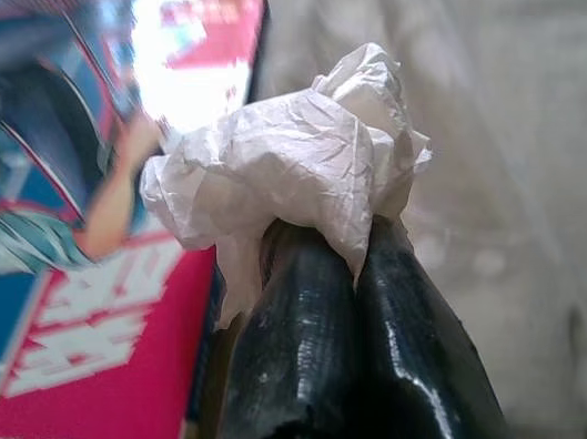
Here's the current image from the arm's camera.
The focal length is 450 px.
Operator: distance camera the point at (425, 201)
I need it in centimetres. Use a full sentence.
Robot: The point at (425, 201) lies at roughly 17.5 centimetres from the camera.
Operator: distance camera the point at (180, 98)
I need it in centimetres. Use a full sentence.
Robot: The point at (180, 98) lies at roughly 18.5 centimetres from the camera.
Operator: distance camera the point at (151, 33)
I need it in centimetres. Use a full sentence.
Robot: The point at (151, 33) lies at roughly 19.9 centimetres from the camera.
